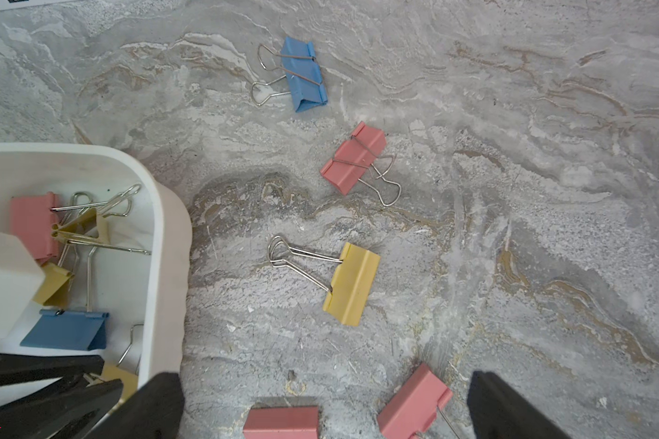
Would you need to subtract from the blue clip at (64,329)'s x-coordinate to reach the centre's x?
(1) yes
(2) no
2
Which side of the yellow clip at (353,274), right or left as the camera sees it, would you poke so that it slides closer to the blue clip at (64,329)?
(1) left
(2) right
2
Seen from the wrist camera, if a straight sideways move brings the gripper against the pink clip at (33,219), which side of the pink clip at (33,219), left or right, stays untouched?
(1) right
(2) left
2
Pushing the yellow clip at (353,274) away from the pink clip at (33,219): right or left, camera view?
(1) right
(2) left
1
